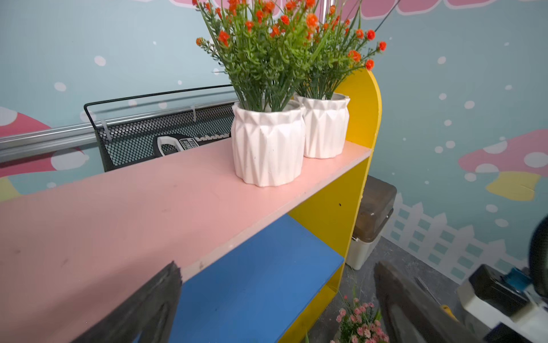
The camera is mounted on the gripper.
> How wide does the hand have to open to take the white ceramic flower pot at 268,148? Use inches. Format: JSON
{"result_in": 3}
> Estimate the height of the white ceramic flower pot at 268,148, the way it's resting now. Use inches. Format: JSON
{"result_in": 3}
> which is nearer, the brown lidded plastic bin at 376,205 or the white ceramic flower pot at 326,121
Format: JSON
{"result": "white ceramic flower pot"}
